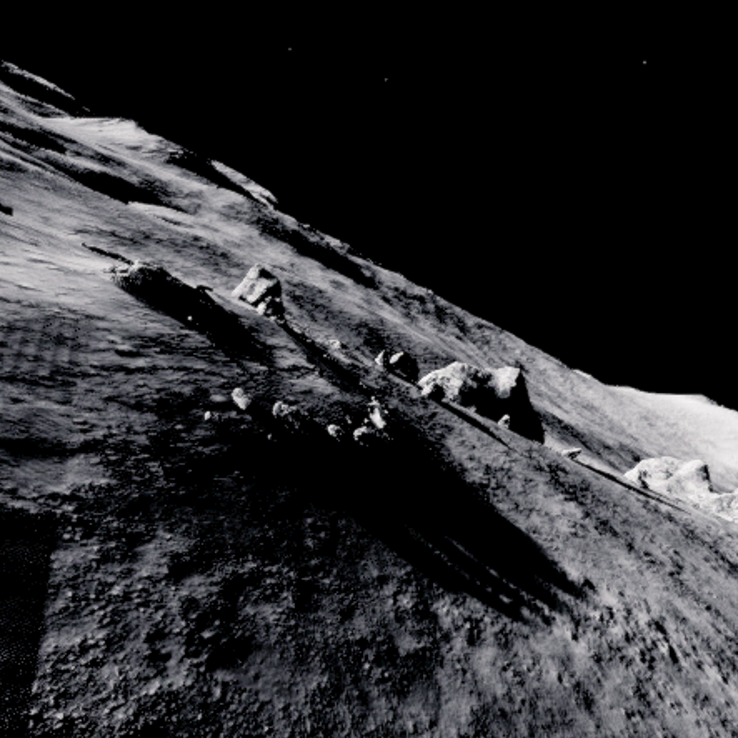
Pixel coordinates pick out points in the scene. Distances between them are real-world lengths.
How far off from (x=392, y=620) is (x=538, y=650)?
552cm

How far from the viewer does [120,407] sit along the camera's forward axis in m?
13.3

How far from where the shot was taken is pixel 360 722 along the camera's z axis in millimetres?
8597

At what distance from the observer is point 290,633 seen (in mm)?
9517

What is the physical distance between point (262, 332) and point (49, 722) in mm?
22148

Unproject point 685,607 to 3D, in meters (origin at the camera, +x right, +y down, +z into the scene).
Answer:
(15.30, 11.76, 26.75)

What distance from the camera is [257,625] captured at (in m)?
9.10

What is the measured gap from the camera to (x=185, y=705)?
21.6 feet

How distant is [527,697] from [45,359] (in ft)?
48.3

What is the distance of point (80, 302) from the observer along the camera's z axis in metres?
17.1

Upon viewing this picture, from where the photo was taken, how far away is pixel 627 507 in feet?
145

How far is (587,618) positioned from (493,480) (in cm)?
1106

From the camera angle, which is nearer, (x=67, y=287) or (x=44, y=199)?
(x=67, y=287)

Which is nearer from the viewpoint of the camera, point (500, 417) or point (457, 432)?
point (457, 432)

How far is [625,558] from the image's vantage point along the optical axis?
29.4m

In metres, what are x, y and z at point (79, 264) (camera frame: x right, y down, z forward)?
(-12.07, -4.30, 21.51)

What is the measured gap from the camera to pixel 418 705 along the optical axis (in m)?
10.0

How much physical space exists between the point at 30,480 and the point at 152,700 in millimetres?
4860

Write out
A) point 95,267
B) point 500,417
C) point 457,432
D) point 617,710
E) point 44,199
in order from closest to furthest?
point 617,710
point 95,267
point 457,432
point 500,417
point 44,199

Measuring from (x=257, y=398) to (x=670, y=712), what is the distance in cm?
1589

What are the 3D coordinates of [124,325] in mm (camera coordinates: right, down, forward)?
(-8247, -1413, 17331)

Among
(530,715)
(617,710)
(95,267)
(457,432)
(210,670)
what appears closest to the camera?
(210,670)

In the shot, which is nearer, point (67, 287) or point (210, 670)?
point (210, 670)
